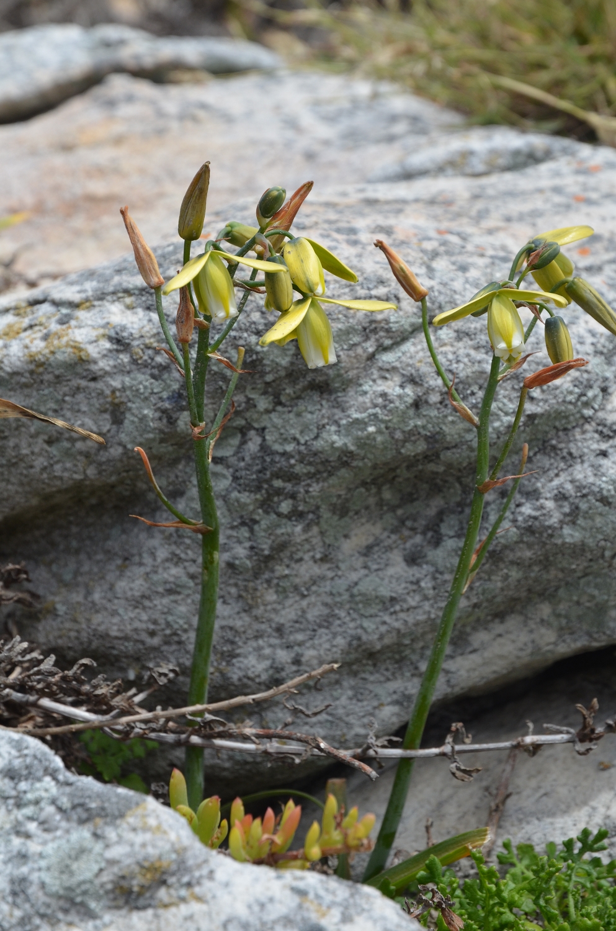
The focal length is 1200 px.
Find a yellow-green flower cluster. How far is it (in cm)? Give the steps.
Location: (278, 288)
Edge pixels: (191, 260), (396, 308)
Size in the image = √((396 - 191)² + (308 - 260)²) = 211 px
Real size ≈ 8.7 cm
Distance = focal length · real size / size in the image = 1200 · 8.7 / 211 = 49.5 cm
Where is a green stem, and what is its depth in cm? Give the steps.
Location: (438, 642)
Edge pixels: (371, 877), (498, 359)
Size in the image = √((498 - 371)² + (877 - 359)²) = 533 px
Real size ≈ 25.1 cm
Distance = focal length · real size / size in the image = 1200 · 25.1 / 533 = 56.5 cm
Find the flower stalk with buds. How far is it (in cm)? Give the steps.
Location: (485, 478)
Edge pixels: (373, 882), (541, 236)
Size in the image = √((541 - 373)² + (882 - 236)²) = 667 px
Real size ≈ 29.3 cm
Distance = focal length · real size / size in the image = 1200 · 29.3 / 667 = 52.7 cm
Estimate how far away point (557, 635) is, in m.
0.65
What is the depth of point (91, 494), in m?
0.64
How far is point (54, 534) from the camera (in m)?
0.66
